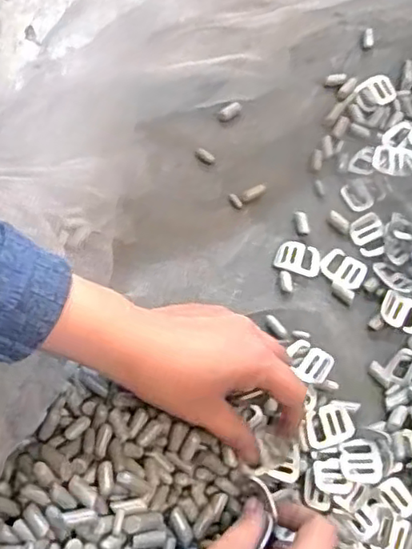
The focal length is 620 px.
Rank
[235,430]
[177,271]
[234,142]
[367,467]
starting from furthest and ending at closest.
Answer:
[234,142], [177,271], [367,467], [235,430]

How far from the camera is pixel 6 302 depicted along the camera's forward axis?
292mm

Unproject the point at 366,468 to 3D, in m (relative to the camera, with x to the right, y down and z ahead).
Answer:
(0.104, 0.126, 0.403)

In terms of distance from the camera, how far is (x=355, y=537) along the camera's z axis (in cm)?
39.7

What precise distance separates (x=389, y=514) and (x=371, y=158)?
0.901 feet

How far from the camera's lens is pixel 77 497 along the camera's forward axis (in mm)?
344

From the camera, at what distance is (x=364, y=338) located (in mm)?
456

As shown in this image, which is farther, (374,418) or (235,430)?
(374,418)

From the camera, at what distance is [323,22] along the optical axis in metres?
0.570

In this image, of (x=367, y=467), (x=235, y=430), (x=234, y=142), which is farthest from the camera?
(x=234, y=142)

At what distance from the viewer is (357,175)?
513mm

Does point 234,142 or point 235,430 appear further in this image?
point 234,142

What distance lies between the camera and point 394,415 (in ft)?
1.394

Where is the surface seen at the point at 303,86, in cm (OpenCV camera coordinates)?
(8.2, -15.8, 54.3)

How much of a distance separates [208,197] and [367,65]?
0.626ft

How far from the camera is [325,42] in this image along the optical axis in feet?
1.843

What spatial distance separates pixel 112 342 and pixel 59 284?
0.043m

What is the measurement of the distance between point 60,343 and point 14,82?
28.7 cm

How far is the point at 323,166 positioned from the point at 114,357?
0.272 meters

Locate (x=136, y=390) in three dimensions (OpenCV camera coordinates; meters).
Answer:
(-0.038, 0.064, 0.336)

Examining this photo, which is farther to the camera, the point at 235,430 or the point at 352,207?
the point at 352,207

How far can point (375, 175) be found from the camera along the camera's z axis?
50.9cm
